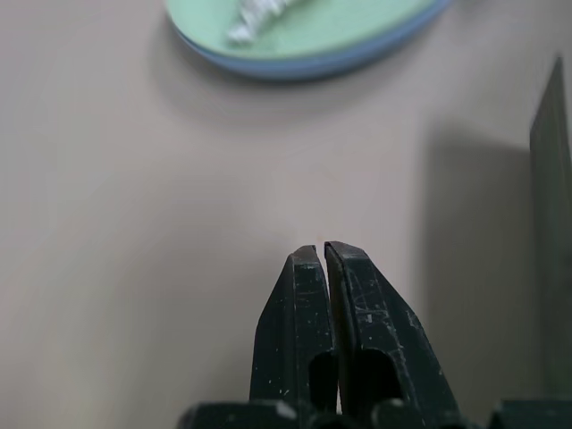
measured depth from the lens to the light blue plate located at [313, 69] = 7.4in.
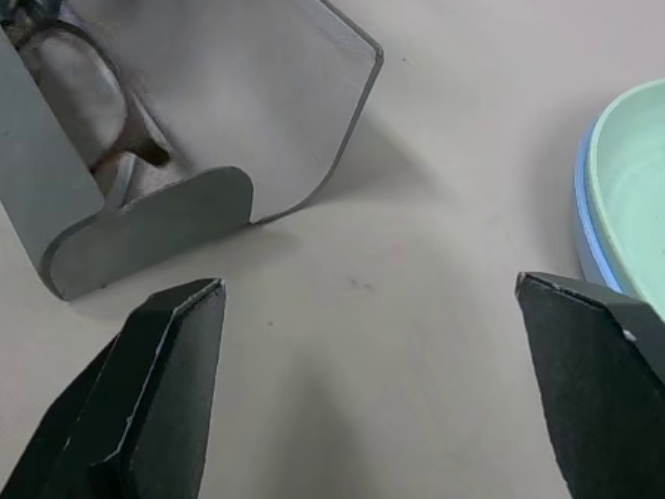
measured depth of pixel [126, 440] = 2.4in.
